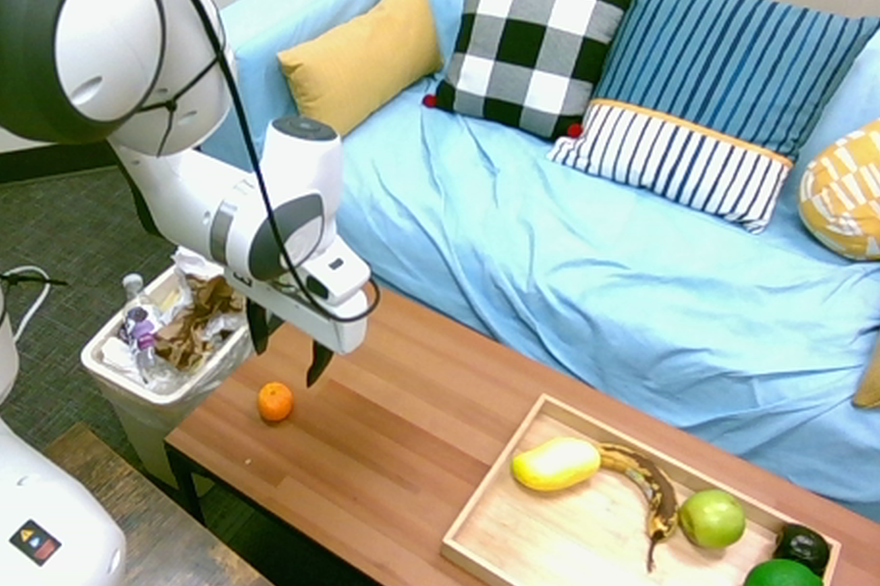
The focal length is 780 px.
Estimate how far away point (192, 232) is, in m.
0.767
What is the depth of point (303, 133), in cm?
77.7
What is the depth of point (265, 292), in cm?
95.0
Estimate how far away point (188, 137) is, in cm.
54.4
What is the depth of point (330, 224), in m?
0.853
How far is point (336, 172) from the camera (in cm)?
80.4
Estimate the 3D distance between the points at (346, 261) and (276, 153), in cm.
16.3
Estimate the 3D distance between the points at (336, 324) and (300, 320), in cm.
5.9
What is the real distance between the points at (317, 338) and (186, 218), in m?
0.250
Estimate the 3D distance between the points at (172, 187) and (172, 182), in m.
0.006
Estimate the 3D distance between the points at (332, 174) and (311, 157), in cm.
3.8
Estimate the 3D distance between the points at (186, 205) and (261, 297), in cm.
22.2
